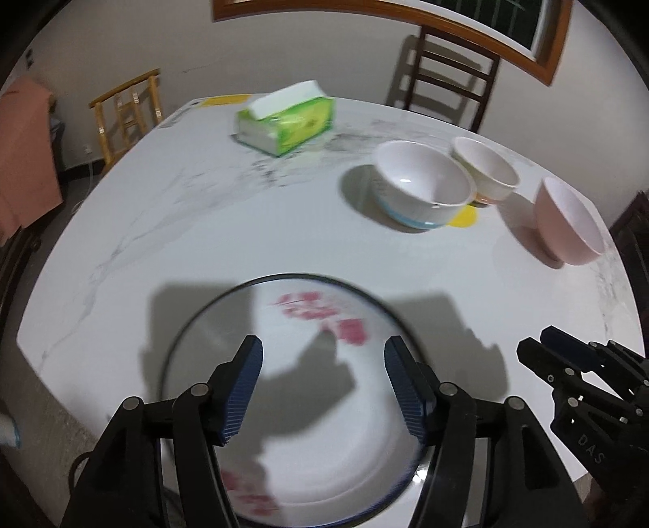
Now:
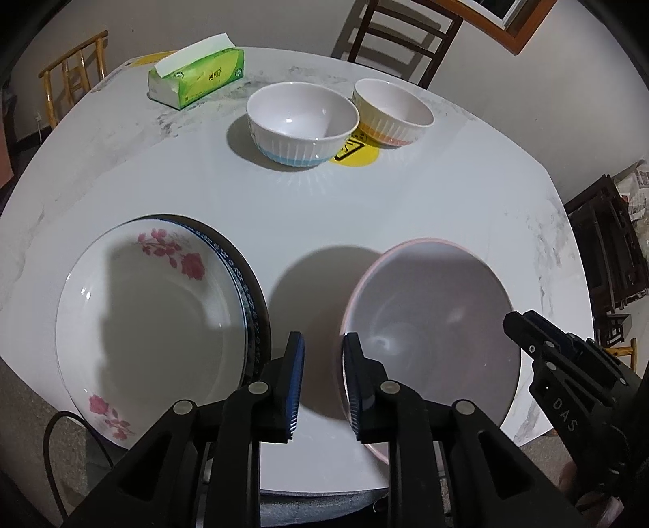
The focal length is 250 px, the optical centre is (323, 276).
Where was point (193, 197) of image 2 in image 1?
[324, 255]
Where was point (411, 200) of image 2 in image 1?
[509, 257]
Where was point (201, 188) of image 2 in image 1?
[330, 246]
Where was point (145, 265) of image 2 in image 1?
[286, 327]
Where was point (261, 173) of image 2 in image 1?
[387, 234]
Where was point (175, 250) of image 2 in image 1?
[331, 314]
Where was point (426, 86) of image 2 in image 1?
[478, 131]
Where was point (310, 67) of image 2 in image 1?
[390, 120]
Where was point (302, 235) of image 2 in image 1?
[436, 297]
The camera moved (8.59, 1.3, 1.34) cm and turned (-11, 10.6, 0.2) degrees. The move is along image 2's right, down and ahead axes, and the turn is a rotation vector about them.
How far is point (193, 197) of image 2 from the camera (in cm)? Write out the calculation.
Match in image 1: (324, 255)
Lens distortion: too large to triangulate
Estimated depth: about 21.6 cm
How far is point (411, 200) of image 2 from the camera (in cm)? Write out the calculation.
Match in image 1: (509, 257)
Lens distortion: too large to triangulate
Estimated depth: about 27.6 cm
